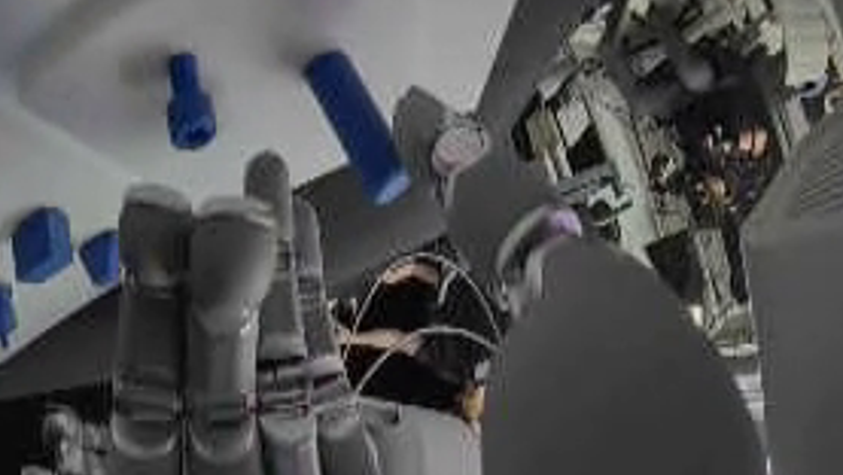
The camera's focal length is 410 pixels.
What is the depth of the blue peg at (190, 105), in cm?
9.3
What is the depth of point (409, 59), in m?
0.16
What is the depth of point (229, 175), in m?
0.18
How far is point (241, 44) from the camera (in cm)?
10.6
